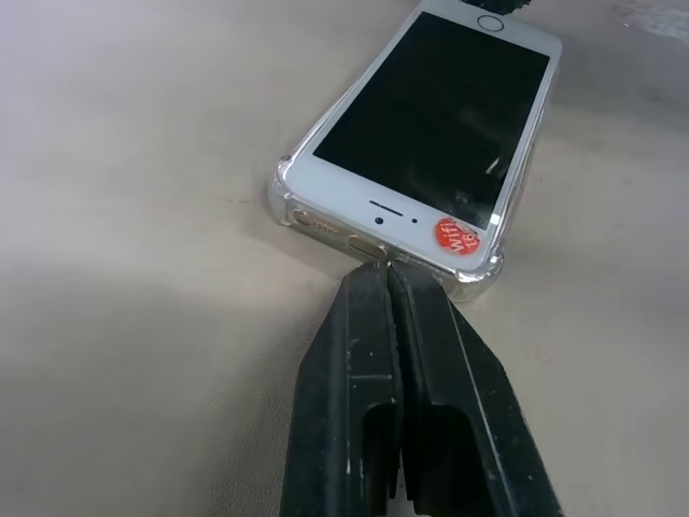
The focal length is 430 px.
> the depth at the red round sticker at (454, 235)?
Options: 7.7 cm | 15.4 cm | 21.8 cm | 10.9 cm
10.9 cm
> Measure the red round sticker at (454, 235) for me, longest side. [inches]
0.5 in
